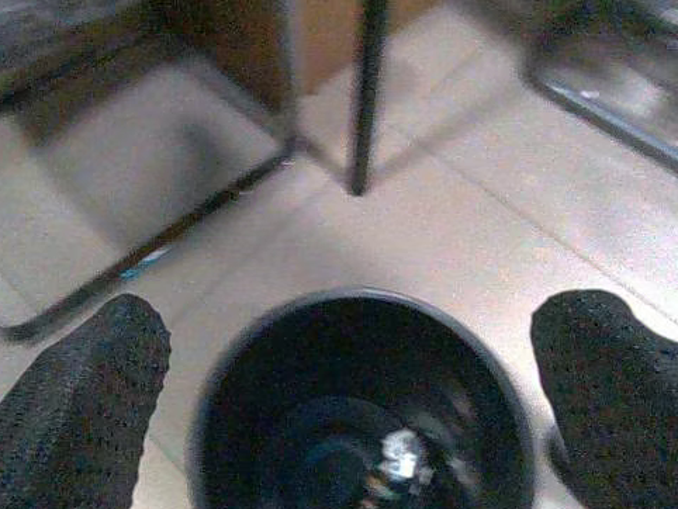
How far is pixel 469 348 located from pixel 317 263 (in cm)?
36.5

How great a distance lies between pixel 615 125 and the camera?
91.9cm

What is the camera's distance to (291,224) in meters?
0.83

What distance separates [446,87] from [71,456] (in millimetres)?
972

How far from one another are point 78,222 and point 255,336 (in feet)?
1.57

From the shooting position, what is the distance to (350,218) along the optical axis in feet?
2.77

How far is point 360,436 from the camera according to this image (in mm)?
685

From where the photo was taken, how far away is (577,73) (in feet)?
3.24

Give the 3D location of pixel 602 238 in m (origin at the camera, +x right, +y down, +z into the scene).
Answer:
(0.382, -0.022, 0.850)

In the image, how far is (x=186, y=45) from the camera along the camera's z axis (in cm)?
98.8

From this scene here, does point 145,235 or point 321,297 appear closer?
point 321,297

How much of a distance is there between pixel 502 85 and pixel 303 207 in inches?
15.98

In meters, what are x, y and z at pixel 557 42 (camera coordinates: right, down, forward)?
(0.371, -0.359, 1.008)

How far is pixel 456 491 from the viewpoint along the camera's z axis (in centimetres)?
55.6

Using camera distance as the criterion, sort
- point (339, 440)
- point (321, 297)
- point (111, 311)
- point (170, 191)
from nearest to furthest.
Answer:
point (111, 311)
point (321, 297)
point (339, 440)
point (170, 191)

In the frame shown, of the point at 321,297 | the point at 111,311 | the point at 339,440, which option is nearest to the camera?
the point at 111,311

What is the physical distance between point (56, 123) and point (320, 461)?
2.195 feet

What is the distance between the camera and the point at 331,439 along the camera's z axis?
681 millimetres

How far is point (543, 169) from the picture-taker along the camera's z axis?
0.90 m

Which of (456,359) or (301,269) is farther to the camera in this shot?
(301,269)

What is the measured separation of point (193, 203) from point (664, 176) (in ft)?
2.35

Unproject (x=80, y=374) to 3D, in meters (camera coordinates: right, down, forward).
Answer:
(-0.033, 0.015, 0.070)
